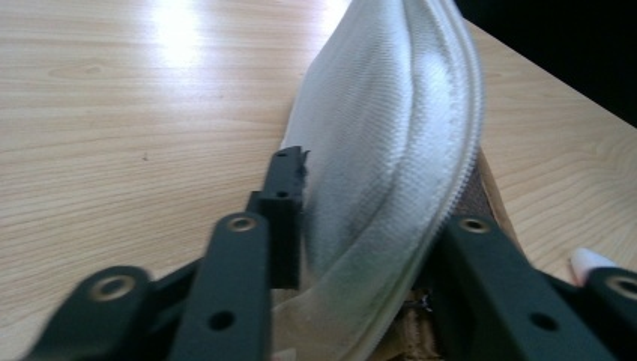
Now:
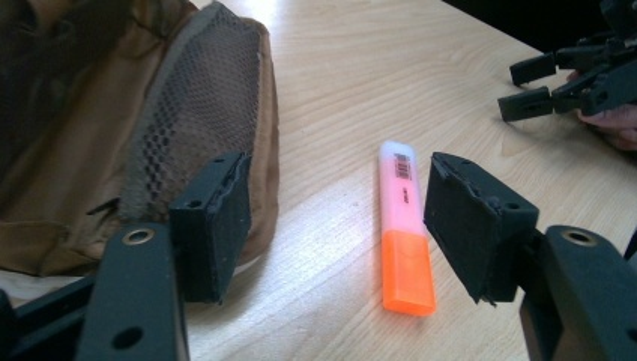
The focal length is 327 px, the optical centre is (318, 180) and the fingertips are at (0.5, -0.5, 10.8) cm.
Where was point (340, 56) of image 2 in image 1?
[493, 133]
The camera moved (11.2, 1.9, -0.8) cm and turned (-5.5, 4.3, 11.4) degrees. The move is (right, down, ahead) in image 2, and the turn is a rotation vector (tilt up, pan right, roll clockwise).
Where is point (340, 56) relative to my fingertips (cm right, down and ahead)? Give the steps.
In image 1: (493, 133)
Lens distortion: small
With the camera's turn undone = (493, 133) rotated by (5.5, -4.3, -11.4) degrees = (451, 72)
Disparity in x = 451 - 340 = 111 px
Pixels from centre = 451 - 318 = 133 px
Depth = (focal length × move right - pixels from centre × move ahead) / disparity = (327 × 11.2 - 133 × (-0.8)) / 111 = (3662.4 - (-106.4)) / 111 = 3768.8 / 111 = 34.0 cm
Right of the camera = (x - centre x) × depth / focal length = (340 - 318) × 34.0 / 327 = 2.3 cm
Down from the camera = (y - centre y) × depth / focal length = (56 - 180) × 34.0 / 327 = -12.9 cm
From the fingertips = (right, down, depth) - fingertips = (2.3, -12.9, 34.0) - (0.5, -0.5, 10.8) = (1.8, -12.4, 23.2) cm
Between the fingers? no
